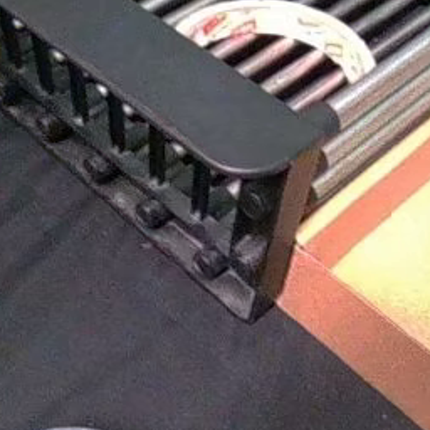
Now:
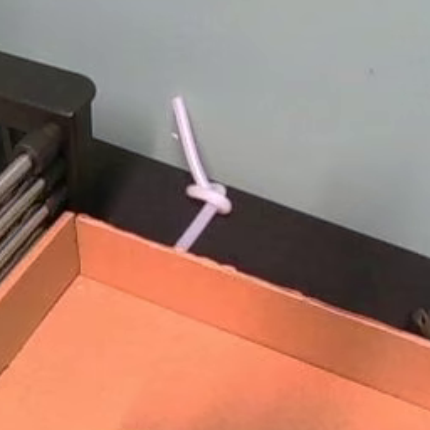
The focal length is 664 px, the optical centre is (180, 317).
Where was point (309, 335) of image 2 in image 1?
out of view
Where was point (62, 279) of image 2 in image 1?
out of view
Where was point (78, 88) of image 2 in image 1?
out of view
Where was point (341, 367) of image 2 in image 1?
out of view
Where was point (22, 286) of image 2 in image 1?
out of view
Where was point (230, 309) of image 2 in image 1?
out of view
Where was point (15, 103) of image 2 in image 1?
out of view
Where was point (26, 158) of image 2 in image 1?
out of view
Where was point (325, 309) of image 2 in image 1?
out of view
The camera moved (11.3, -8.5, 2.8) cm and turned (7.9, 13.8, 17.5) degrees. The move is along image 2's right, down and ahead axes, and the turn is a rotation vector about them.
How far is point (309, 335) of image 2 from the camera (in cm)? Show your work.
Match in image 1: out of view, so can't triangulate
Depth by eye ≈ 29.2 cm
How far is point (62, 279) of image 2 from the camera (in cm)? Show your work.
Match in image 1: out of view, so can't triangulate
Depth by eye ≈ 32.0 cm
